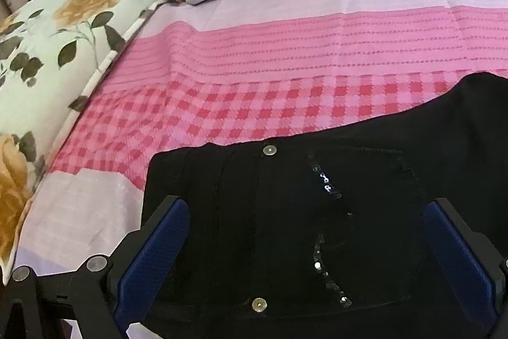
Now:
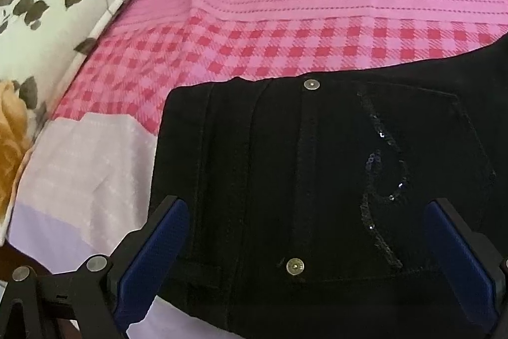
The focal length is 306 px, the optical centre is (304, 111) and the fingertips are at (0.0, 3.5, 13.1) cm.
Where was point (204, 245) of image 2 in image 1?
[179, 289]
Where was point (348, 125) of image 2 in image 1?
[300, 185]
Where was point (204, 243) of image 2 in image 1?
[180, 287]
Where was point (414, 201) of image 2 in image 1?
[361, 248]
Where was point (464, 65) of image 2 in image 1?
[410, 120]
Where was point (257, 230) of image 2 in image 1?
[225, 275]
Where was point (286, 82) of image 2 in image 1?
[250, 147]
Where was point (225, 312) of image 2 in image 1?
out of view
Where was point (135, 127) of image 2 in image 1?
[125, 185]
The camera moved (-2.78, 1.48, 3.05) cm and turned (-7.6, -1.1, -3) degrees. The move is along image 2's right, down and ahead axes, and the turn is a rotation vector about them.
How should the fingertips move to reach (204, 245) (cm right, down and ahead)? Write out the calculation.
Same point in image 1: (179, 289)
Lens distortion: too large to triangulate
Depth by eye: about 15.9 cm
Right of the camera: about -5.8 cm
Down from the camera: about 7.8 cm
From the fingertips = (right, down, depth) - fingertips = (-5.8, 7.8, 15.9) - (0.0, 3.5, 13.1) = (-5.8, 4.3, 2.8) cm
Between the fingers? no
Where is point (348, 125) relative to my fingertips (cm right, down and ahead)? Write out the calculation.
Same point in image 1: (300, 185)
Lens distortion: small
Without the rotation = (300, 185) rotated by (7.6, 1.1, 3) degrees = (303, 143)
Disparity in x = 303 - 348 = -45 px
Pixels from centre = 303 - 304 = -1 px
Depth = (focal length * move right - pixels from centre * move ahead) / disparity = (306 * (-2.78) - (-1) * 3.05) / (-45) = (-850.68 - (-3.05)) / (-45) = -847.63 / (-45) = 18.8 cm
Right of the camera = (x - centre x) * depth / focal length = (348 - 304) * 18.8 / 306 = 2.7 cm
Down from the camera = (y - centre y) * depth / focal length = (125 - 111) * 18.8 / 306 = 0.9 cm
From the fingertips = (right, down, depth) - fingertips = (2.7, 0.9, 18.8) - (0.0, 3.5, 13.1) = (2.7, -2.6, 5.7) cm
Between the fingers? no
